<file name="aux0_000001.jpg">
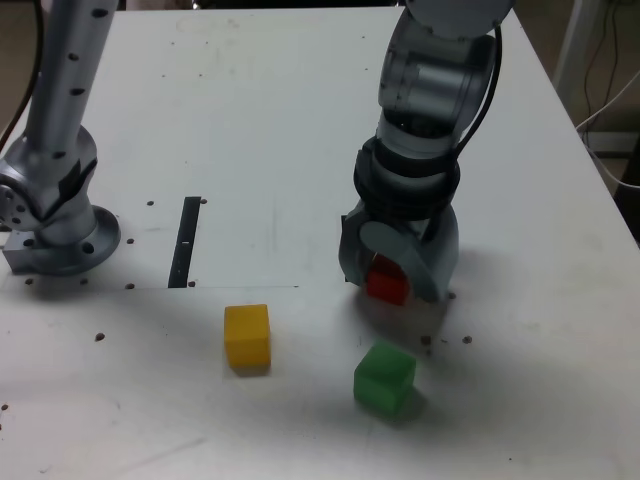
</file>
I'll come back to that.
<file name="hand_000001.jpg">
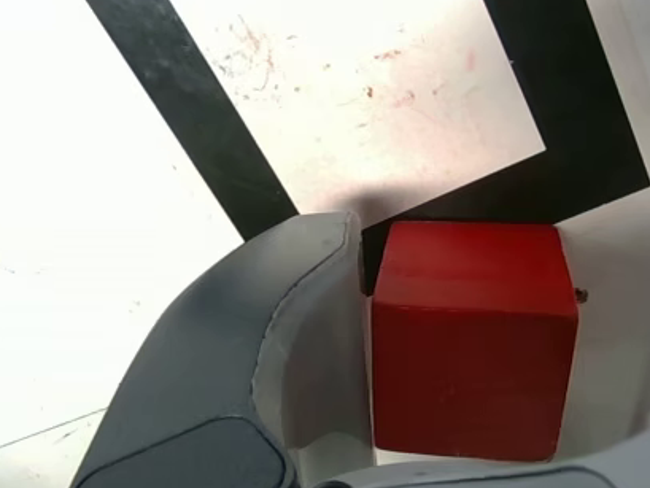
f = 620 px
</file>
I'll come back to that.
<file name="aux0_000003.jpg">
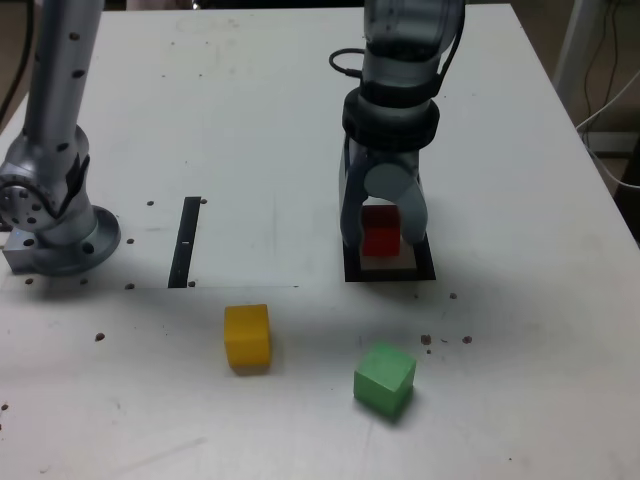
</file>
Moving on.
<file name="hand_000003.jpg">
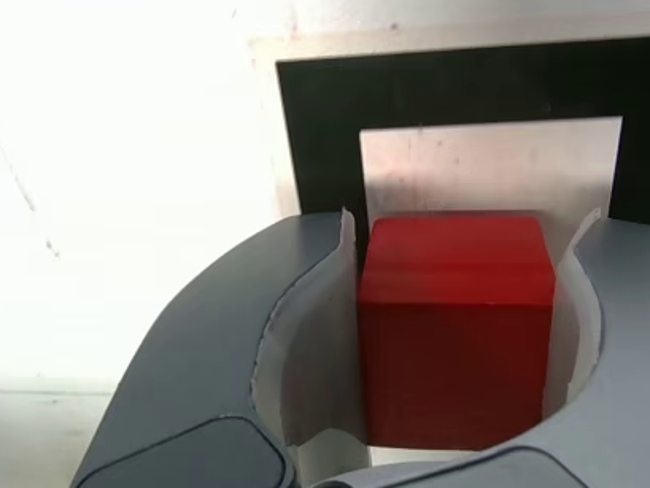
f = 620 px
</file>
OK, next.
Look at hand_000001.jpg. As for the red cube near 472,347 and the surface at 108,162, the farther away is the surface at 108,162.
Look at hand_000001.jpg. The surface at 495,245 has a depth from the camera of 14 centimeters.
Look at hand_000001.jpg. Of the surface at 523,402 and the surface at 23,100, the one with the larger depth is the surface at 23,100.
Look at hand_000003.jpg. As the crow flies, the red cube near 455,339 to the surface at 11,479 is 22 centimeters.
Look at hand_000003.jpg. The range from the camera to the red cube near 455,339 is 12 centimeters.
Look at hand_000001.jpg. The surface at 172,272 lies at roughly 18 centimeters from the camera.
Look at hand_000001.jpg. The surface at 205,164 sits 16 centimeters from the camera.
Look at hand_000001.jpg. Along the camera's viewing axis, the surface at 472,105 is 14 centimeters out.
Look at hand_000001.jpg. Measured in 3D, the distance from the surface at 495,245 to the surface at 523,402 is 4 centimeters.
